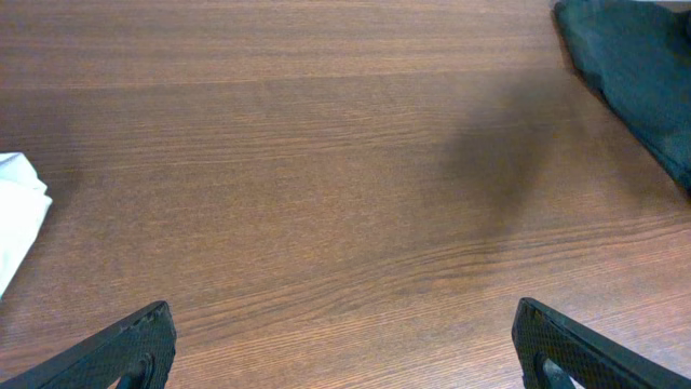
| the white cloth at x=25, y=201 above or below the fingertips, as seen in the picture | above |
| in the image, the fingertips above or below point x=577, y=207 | below |
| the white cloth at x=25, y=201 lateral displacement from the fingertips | left by 25.9 centimeters |
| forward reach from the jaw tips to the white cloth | 17.7 centimeters |
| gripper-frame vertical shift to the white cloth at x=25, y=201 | down by 5.5 centimeters |
